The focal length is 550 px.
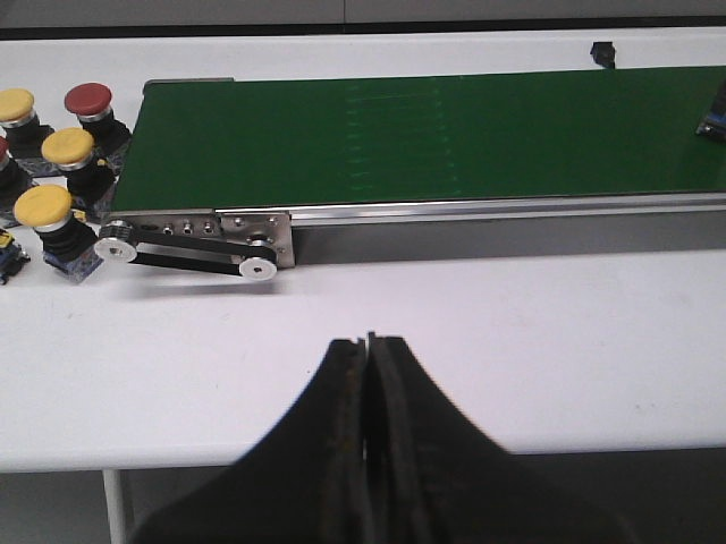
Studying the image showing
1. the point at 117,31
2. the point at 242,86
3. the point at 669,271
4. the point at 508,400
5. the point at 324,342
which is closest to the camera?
the point at 508,400

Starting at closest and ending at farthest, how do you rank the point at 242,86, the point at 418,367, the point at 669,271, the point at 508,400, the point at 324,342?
the point at 418,367 → the point at 508,400 → the point at 324,342 → the point at 669,271 → the point at 242,86

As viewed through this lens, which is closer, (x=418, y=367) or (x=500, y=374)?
(x=418, y=367)

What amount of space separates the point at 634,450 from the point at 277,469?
1.225ft

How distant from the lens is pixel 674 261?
0.458 metres

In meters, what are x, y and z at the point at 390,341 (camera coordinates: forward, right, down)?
(0.118, 0.006, 0.020)

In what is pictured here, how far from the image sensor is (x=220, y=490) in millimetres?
65

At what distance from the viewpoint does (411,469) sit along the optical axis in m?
0.072

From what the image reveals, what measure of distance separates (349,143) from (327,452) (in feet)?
1.259

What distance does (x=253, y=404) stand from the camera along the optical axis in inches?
15.12

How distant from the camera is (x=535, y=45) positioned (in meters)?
0.639

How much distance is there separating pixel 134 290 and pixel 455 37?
45.1 cm

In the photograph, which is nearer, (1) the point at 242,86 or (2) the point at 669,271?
(2) the point at 669,271

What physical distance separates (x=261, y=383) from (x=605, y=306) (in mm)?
266

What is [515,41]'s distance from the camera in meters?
0.644

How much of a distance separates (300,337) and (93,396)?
14.6 centimetres

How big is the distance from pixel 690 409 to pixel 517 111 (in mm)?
256

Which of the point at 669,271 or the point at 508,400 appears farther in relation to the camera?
the point at 669,271

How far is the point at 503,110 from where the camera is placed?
46.4 centimetres

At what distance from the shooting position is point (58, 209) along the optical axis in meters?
0.396

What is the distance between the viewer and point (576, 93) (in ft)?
1.565

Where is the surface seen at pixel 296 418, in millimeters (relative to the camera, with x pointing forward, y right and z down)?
(85, -10, 26)

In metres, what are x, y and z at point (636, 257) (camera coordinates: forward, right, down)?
(0.460, 0.224, 0.009)
